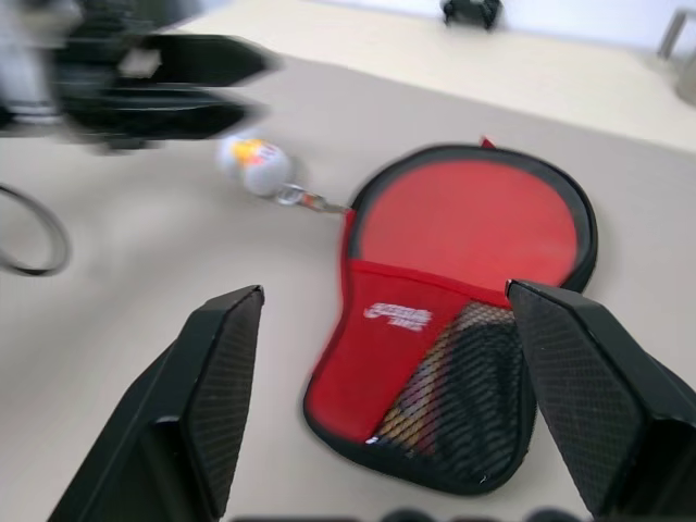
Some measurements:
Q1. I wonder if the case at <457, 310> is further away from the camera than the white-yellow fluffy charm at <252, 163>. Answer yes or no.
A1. no

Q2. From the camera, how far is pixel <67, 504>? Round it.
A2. 2 inches

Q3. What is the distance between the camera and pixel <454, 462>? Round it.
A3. 8 inches

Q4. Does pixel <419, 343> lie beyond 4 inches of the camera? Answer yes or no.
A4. yes

